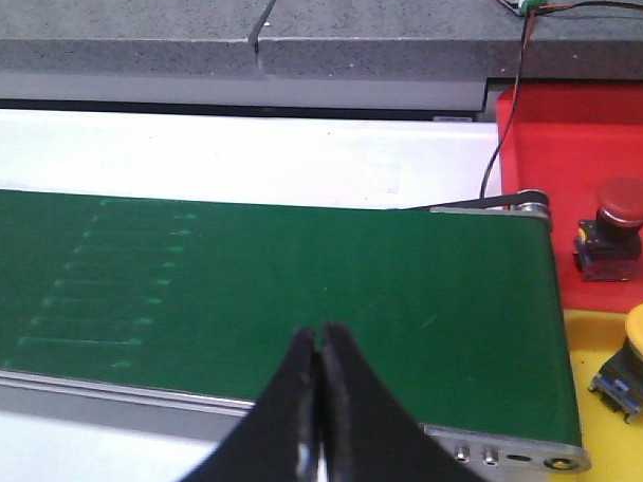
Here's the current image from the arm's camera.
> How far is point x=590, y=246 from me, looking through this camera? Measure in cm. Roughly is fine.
Maybe 37 centimetres.
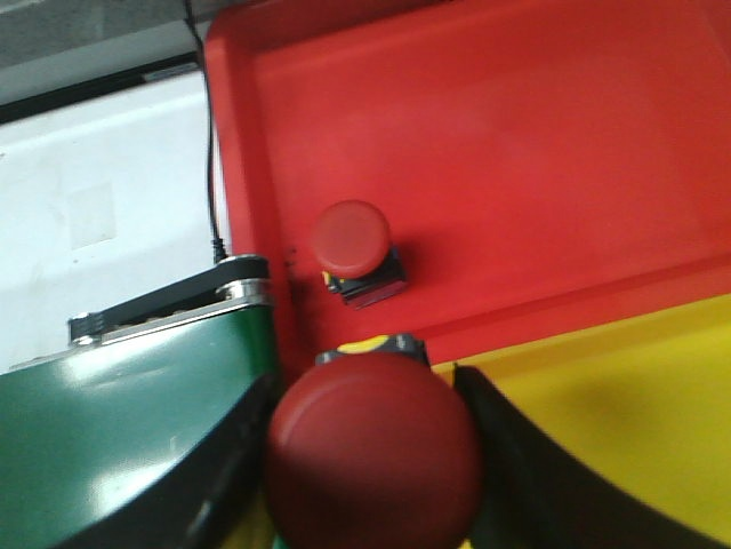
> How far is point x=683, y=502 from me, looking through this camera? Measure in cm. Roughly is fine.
Maybe 28 centimetres.
